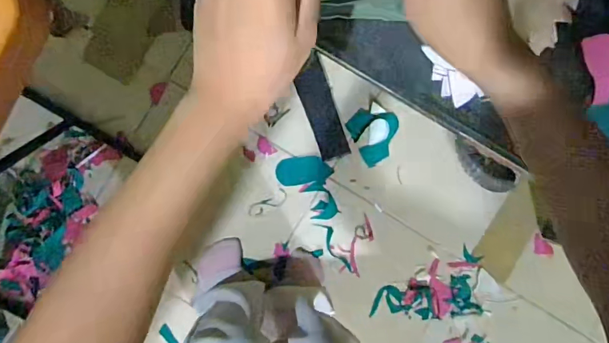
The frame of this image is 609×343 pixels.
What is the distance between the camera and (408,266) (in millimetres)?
1038

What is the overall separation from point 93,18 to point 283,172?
51.2 centimetres

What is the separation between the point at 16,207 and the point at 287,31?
35.03 inches

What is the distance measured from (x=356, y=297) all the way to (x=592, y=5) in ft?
2.63

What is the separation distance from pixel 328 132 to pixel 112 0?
1.750 feet

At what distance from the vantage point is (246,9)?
0.24 metres

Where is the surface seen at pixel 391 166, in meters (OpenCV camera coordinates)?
(0.202, -0.013, 1.004)

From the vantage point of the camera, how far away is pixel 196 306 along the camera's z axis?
0.96 meters

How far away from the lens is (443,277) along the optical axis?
3.500 feet

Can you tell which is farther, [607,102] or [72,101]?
[72,101]

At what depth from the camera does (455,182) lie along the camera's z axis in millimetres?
1003

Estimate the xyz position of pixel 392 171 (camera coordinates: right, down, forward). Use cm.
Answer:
(20.5, 0.1, 100.6)

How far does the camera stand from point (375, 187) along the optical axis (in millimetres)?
1007

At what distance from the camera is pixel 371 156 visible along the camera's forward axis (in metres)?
1.00

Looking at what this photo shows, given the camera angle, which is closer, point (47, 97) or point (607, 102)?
point (607, 102)

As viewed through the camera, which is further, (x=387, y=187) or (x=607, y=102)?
(x=387, y=187)

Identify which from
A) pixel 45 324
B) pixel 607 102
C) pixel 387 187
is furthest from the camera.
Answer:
pixel 387 187

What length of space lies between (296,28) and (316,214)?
765mm

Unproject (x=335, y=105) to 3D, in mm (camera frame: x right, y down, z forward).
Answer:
(68, -147, 963)

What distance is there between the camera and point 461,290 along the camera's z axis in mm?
1071

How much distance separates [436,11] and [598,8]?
17.7cm

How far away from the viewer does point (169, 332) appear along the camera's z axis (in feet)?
3.22

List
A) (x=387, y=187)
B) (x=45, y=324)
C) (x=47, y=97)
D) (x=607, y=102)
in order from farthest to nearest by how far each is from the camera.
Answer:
(x=387, y=187)
(x=47, y=97)
(x=607, y=102)
(x=45, y=324)
